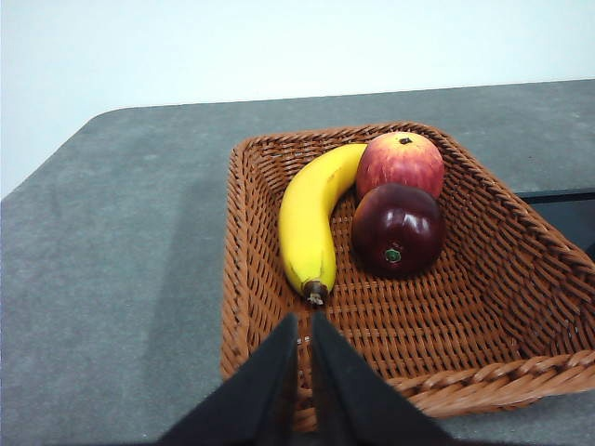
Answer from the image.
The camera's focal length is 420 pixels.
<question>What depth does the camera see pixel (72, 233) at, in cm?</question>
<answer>38.0 centimeters</answer>
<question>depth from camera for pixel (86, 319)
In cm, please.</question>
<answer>29.0 centimeters</answer>
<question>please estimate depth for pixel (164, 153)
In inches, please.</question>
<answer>20.7 inches</answer>
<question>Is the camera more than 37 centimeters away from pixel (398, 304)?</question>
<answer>no</answer>
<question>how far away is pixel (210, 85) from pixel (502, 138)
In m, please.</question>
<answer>0.441 meters</answer>
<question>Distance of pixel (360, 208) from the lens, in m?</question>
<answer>0.294 meters</answer>
